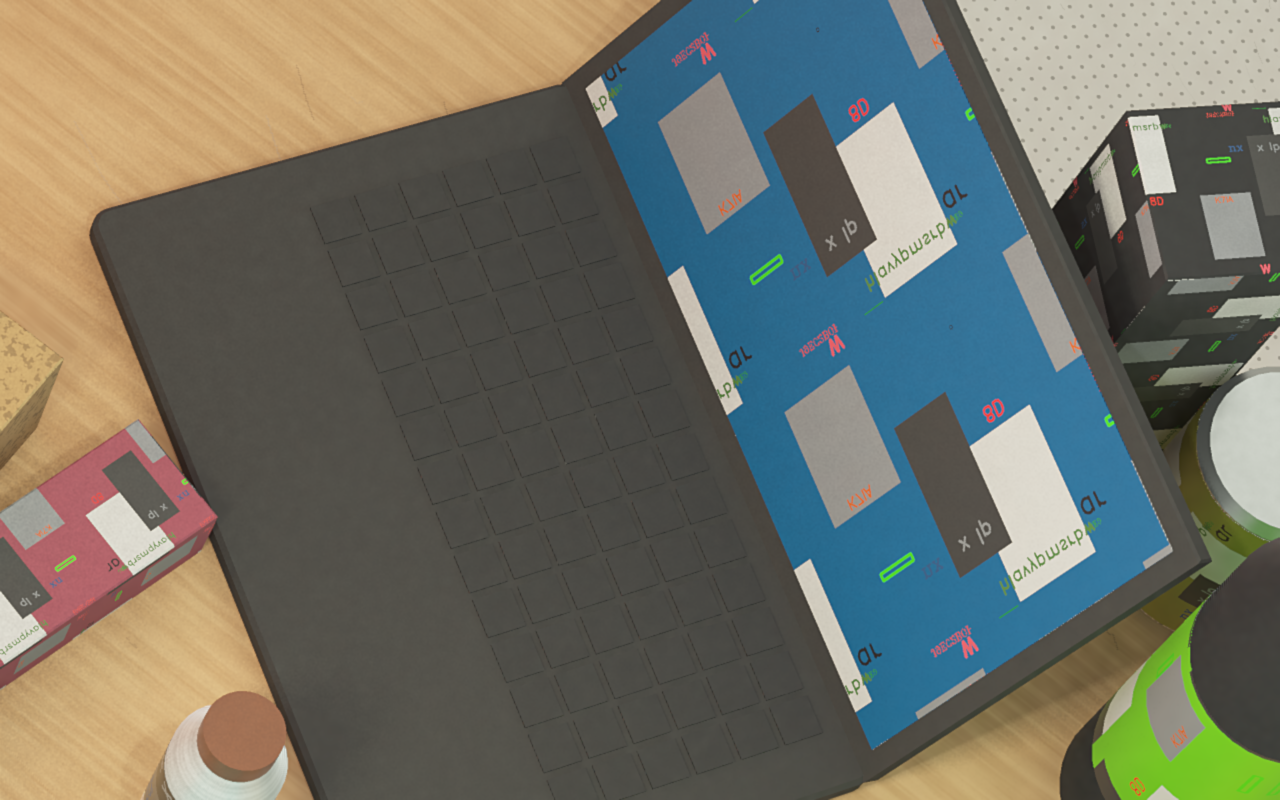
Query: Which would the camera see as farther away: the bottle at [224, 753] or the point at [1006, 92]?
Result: The point at [1006, 92].
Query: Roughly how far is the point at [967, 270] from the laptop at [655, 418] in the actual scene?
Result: 0.16 meters.
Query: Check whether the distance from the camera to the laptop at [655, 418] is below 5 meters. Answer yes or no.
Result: Yes.
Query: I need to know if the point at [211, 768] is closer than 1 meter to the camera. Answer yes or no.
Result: No.
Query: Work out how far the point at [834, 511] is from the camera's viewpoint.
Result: 2.08 meters.
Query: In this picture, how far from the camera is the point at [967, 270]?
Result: 2.03 meters.
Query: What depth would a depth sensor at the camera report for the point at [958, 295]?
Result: 2.03 meters.
